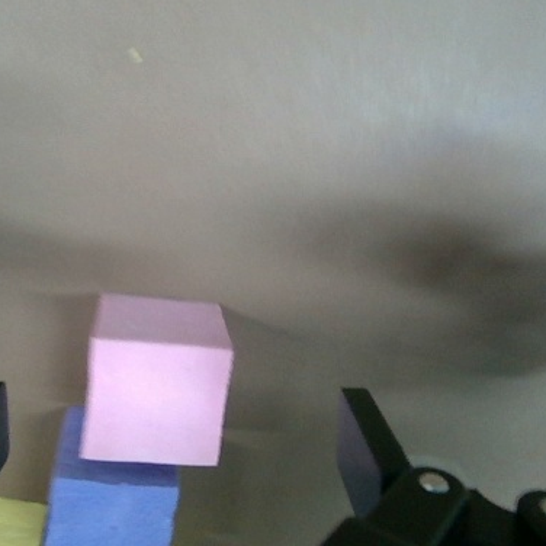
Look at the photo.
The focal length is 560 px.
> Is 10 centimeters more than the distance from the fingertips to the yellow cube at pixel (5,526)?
no
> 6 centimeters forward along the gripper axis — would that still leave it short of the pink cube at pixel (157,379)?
yes
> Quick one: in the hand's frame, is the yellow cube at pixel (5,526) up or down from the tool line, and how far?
down by 12.7 centimeters
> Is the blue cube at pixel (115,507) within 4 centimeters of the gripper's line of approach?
no
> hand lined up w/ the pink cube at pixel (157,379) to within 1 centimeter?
no
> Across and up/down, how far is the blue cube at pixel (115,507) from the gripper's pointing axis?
left by 3.4 centimeters; down by 8.8 centimeters
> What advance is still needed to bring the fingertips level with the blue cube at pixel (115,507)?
8.9 centimeters
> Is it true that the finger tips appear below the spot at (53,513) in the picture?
no
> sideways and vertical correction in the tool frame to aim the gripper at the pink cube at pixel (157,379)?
left by 1.3 centimeters; down by 2.2 centimeters
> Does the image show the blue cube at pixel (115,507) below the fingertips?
yes
